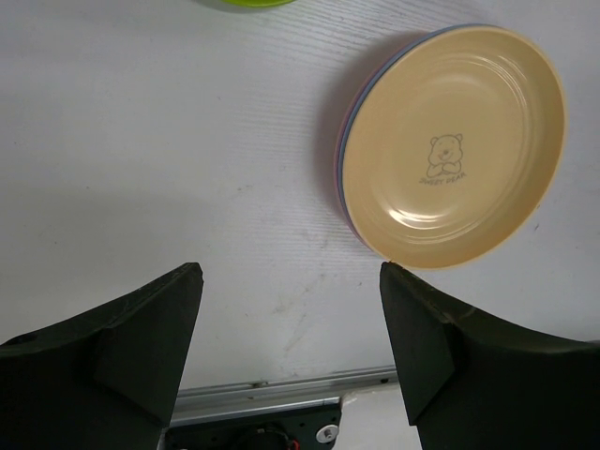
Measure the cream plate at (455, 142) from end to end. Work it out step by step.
Real span ≈ 19.5 cm
Edges: (363, 238), (544, 57)
Span in pixels = sqrt((544 - 363)^2 + (238 - 57)^2) = 256 px
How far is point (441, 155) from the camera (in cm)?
32.4
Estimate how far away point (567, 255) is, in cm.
45.2
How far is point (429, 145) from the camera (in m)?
0.317
